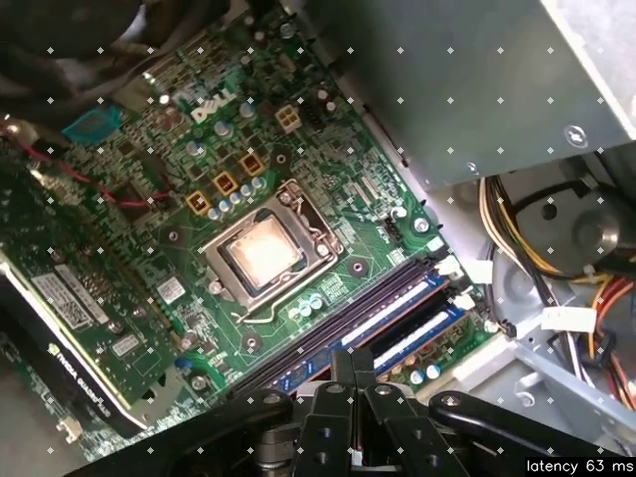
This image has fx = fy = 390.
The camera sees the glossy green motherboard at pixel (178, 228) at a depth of 22.2 cm.
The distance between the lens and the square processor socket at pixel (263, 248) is 21.9 cm.
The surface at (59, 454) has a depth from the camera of 21.8 cm.
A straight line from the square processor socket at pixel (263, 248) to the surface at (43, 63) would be 12.5 cm long.
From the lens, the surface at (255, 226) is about 21.8 cm away.
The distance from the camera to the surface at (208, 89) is 21.9 cm.
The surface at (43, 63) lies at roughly 13.1 cm from the camera.
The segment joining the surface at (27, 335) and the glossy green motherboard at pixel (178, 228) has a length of 10.1 cm.
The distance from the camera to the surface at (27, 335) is 21.4 cm.
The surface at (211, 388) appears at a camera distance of 22.8 cm.
